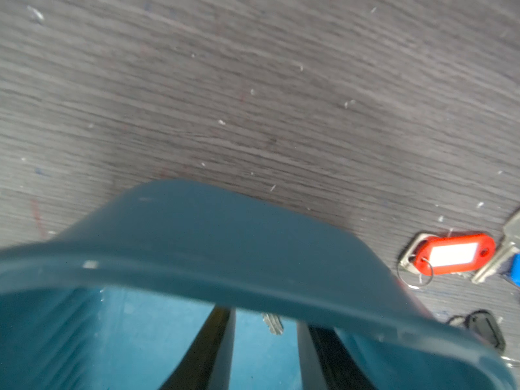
Which thirds line could the bare silver key @ (517, 234) reach without crossing the centre of the frame: left or right?

right

To push the red-tagged key @ (461, 253) toward the gripper, which side of it should your hand go on, right or left, as seen from the camera?

right

Trimming one side off the image so that the bare silver key @ (517, 234) stays in, which side goes, the right or left?

left

